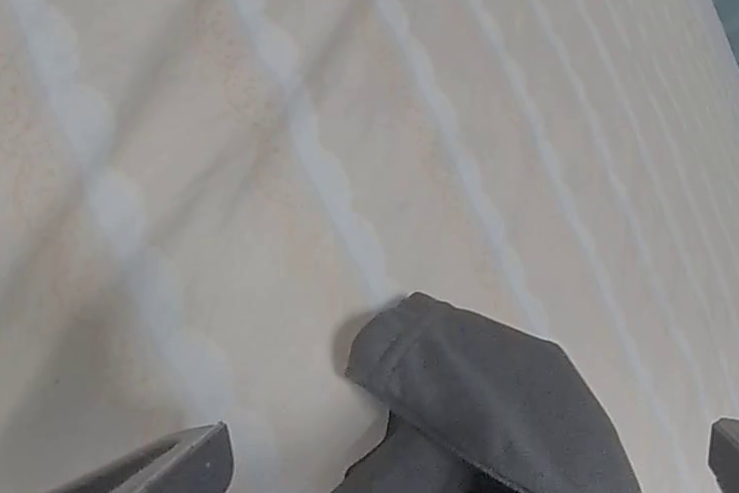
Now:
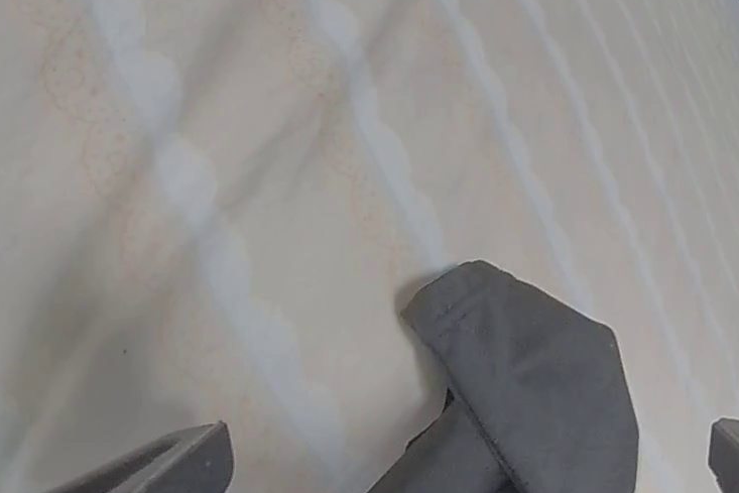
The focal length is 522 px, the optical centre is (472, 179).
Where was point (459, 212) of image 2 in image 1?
[402, 237]
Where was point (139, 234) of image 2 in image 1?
[71, 267]
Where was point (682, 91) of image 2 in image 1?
[651, 104]
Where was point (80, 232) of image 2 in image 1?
[14, 266]
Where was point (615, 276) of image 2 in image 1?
[572, 296]
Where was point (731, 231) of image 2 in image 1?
[702, 244]
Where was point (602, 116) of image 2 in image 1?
[562, 133]
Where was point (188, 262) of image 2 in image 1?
[119, 294]
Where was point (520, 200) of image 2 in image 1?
[470, 222]
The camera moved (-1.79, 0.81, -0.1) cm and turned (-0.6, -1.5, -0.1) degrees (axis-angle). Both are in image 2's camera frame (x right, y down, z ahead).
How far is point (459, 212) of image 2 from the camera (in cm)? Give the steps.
Match in image 1: (402, 237)
Lens distortion: small
With the camera's turn undone = (402, 237) rotated by (0.6, 1.5, 0.1) degrees = (416, 231)
Shift in x = 416 - 459 = -43 px
Pixels from centre = 416 - 472 = -56 px
Depth = (focal length * move right - pixels from centre * move ahead) / shift = (522 * (-1.79) - (-56) * (-0.1)) / (-43) = (-934.38 - 5.6) / (-43) = -939.98 / (-43) = 21.9 cm
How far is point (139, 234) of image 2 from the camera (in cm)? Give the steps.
Match in image 1: (71, 267)
Lens distortion: too large to triangulate
Depth by eye ~ 12.4 cm
